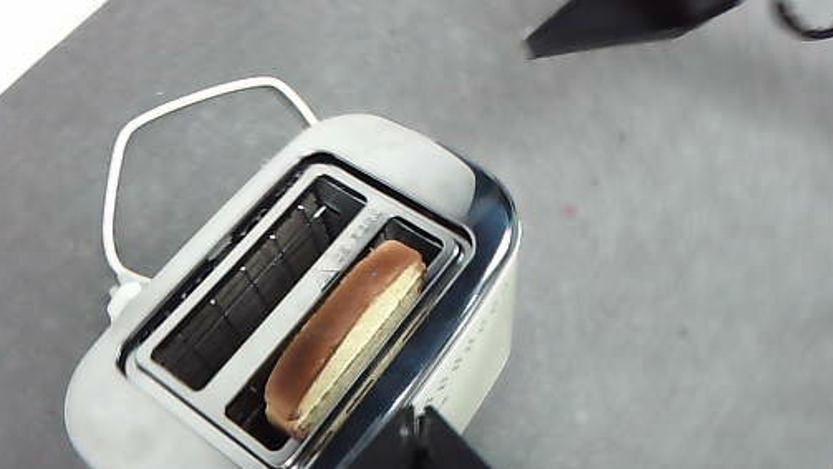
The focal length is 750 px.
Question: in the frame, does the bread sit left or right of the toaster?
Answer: right

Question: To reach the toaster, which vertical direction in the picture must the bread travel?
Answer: down

